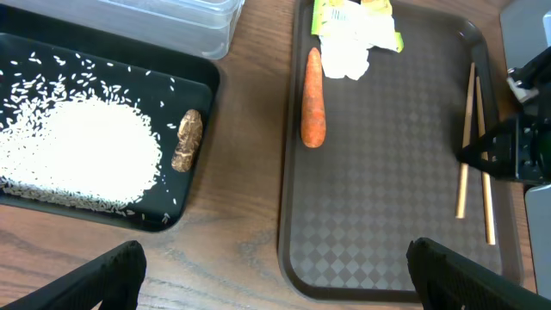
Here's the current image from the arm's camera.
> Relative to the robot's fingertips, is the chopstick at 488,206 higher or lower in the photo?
higher
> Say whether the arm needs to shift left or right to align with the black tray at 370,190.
right
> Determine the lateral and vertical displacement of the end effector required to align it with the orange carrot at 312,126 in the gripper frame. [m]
right: 0.040 m, then down: 0.037 m
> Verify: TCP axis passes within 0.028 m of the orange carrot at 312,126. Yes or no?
no
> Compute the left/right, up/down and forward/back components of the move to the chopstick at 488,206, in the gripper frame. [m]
right: 0.276 m, then down: 0.147 m, then forward: 0.226 m
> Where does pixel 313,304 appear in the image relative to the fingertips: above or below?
below
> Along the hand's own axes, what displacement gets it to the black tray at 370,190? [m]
right: 0.113 m, then down: 0.116 m, then forward: 0.215 m
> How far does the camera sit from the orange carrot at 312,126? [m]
0.316 m
